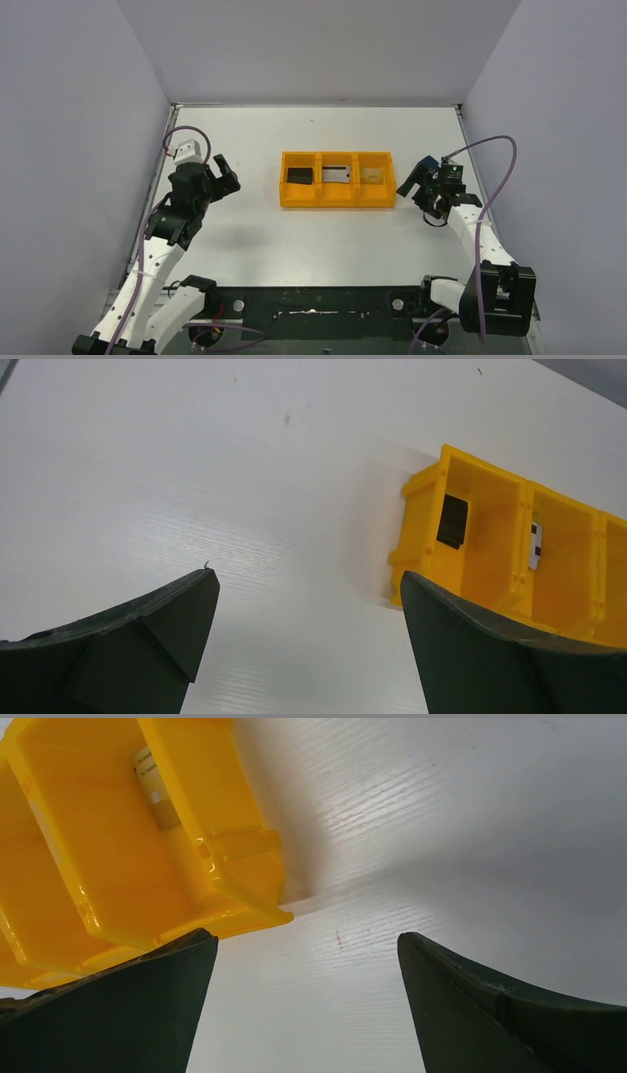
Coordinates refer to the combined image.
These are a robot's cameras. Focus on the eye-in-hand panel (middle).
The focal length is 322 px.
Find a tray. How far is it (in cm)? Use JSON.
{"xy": [414, 536], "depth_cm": 35.5}
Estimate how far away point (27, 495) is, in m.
0.291
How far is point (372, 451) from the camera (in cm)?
41.0
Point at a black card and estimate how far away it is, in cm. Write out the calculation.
Position in the image: (451, 520)
Opposite edges: (448, 545), (457, 498)
Size in the image = √((457 - 448)² + (545 - 498)²) = 48 px
Physical size ≈ 6.5 cm
Depth = focal length · physical size / size in the image = 322 · 6.5 / 48 = 43.6 cm
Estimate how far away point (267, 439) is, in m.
0.370
